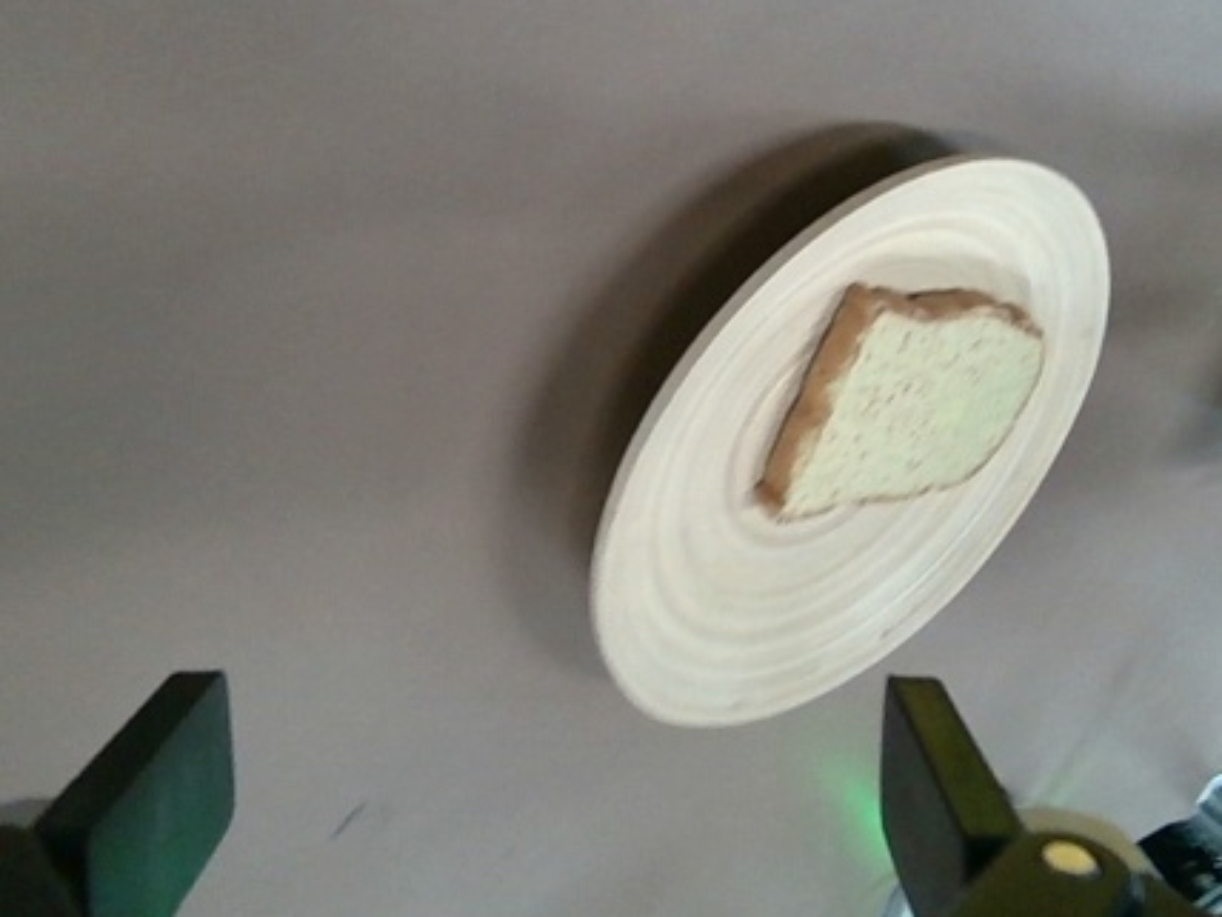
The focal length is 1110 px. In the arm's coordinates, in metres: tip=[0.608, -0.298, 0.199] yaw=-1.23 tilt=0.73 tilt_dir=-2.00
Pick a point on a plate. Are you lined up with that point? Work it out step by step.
Plate: at (735, 615)
Where the gripper would land if lowered vertically: (183, 218)
Gap right in the picture ~ 0.191 m
Gap up in the picture ~ -0.263 m
Picture right, in the arm's axes = (cos(yaw), sin(yaw)) = (cos(-1.23), sin(-1.23)) = (0.334, -0.942)
Picture up, in the arm's axes = (-sin(yaw), cos(yaw)) = (0.942, 0.334)
Move = gap right * picture right + gap up * picture up = 0.191 * (0.334, -0.942) + (-0.263) * (0.942, 0.334) = (-0.184, -0.268) m
New position = tip + move = (0.608, -0.298) + (-0.184, -0.268) = (0.424, -0.566) m
Distance to move = sqrt((-0.184)**2 + (-0.268)**2) = 0.325 m
Lined up (within 0.02 m)? 0.325 >= 0.02, so no
